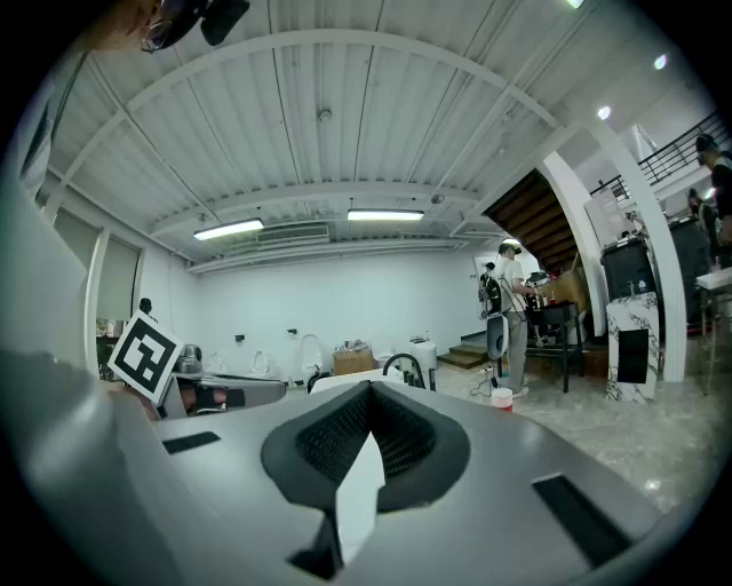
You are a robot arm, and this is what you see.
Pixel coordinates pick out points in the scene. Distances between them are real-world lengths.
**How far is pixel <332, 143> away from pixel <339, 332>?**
It comes to 4.41 meters.

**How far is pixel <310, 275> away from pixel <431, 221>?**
It comes to 4.06 meters.

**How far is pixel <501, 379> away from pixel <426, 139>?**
It comes to 4.59 meters.

